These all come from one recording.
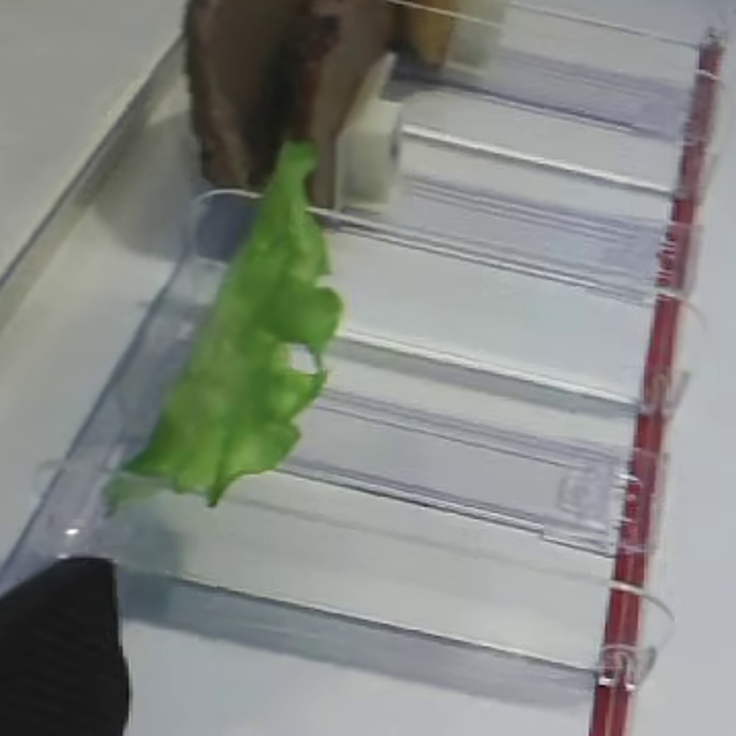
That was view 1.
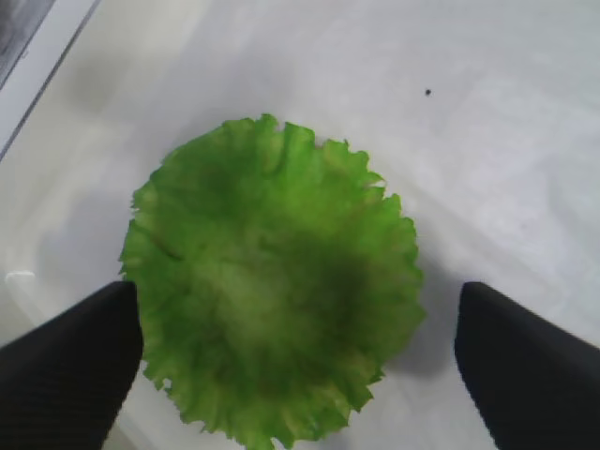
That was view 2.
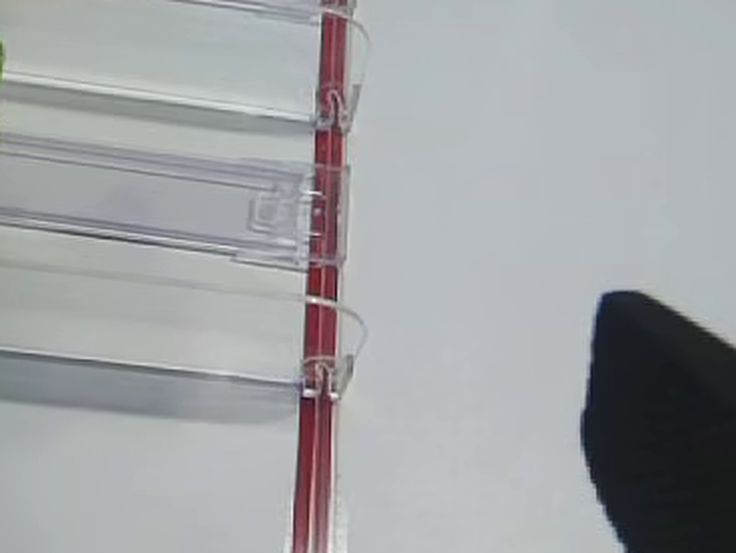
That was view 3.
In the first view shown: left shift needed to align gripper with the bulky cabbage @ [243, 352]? yes
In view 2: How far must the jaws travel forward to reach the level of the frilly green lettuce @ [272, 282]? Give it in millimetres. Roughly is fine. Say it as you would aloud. forty-three millimetres
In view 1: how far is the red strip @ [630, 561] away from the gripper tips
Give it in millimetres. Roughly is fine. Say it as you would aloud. two hundred eight millimetres
